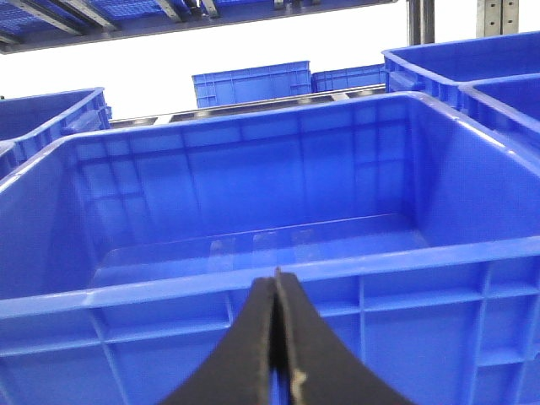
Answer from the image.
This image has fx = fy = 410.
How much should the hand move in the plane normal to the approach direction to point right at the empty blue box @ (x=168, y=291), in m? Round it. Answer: 0.05 m to the left / 0.05 m down
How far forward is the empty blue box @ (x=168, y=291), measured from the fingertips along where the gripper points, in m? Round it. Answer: approximately 0.08 m
